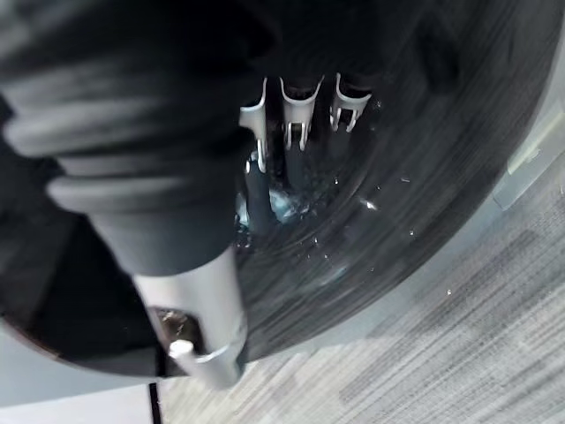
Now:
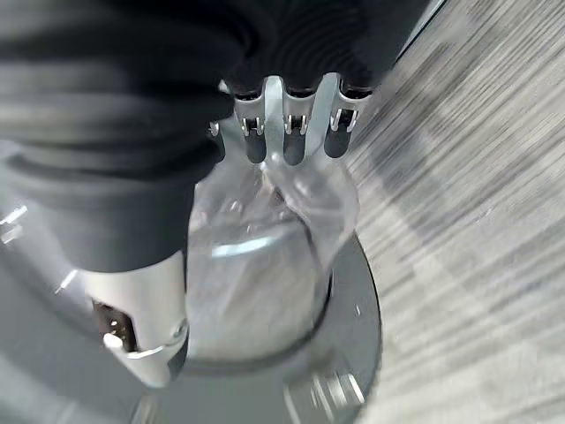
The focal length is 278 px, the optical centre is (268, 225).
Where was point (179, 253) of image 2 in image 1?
on the gripper
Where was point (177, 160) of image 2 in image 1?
on the gripper
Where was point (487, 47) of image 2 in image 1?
out of view
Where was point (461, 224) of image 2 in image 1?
out of view
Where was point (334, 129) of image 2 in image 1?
on the gripper
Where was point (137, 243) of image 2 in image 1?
on the gripper
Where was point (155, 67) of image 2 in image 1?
on the gripper
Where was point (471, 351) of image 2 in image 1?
out of view
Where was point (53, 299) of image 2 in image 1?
out of view
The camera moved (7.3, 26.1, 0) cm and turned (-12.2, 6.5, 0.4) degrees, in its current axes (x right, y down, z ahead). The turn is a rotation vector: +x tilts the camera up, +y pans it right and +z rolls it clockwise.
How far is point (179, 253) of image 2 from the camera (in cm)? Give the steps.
Same point in image 1: it moves with the camera, so can't triangulate
Estimated depth ≈ 7.7 cm
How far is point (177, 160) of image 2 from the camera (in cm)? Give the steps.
Same point in image 1: it moves with the camera, so can't triangulate
Estimated depth ≈ 5.8 cm
